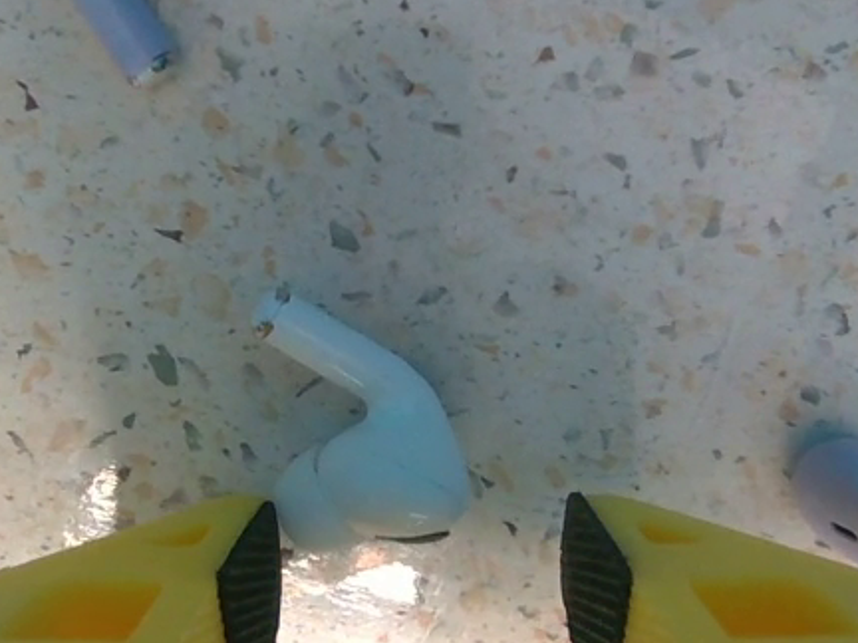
To extend this photo's scene beyond the lavender plastic earbud seen at (855,495), continuing away from the gripper, should I add canvas on the right or left edge?
Answer: right
Reading the objects left to right like words in a sentence, does the lavender plastic earbud seen at (855,495) come after or before the pale white earbud seen at (388,477)?
Answer: after
